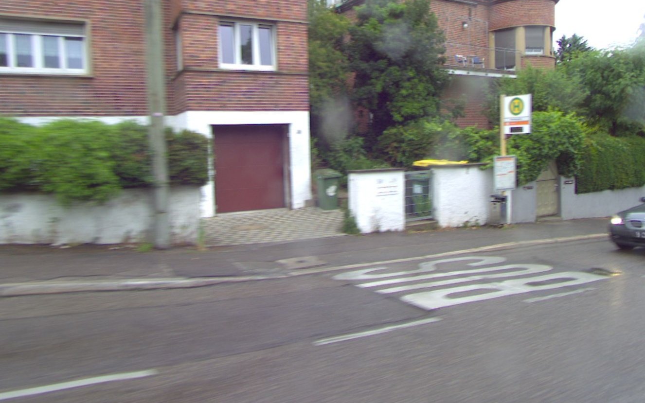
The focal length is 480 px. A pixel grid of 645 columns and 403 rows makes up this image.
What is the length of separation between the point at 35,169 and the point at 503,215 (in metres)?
10.7

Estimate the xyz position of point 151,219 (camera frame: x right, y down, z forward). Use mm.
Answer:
(-3003, 298, 8278)

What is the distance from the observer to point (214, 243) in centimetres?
967

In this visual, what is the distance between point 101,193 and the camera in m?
7.69

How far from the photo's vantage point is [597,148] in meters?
16.0

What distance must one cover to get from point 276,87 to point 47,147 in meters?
6.93

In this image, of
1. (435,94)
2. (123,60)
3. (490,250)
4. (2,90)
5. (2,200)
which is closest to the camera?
(2,200)

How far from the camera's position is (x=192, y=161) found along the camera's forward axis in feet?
27.6

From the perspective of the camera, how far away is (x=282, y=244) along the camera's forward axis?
9815mm

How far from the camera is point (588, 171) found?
1573 cm

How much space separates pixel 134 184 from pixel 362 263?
4.17 metres

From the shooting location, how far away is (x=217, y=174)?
43.0 feet

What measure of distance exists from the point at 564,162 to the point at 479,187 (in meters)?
3.91

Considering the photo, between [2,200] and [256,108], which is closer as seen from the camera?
[2,200]

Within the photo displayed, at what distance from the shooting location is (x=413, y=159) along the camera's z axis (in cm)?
1549

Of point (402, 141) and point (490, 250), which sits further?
point (402, 141)

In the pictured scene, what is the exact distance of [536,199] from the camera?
14.7 meters

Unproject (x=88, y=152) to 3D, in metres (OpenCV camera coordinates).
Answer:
(-3.83, -0.77, 7.61)

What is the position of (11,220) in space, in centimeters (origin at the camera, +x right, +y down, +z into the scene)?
(-514, 30, 769)

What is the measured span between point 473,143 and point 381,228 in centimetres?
463

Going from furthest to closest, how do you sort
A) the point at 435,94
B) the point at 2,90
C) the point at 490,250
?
the point at 435,94 > the point at 2,90 > the point at 490,250

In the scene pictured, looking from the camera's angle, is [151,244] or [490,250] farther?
[490,250]

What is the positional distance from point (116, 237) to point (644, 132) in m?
21.5
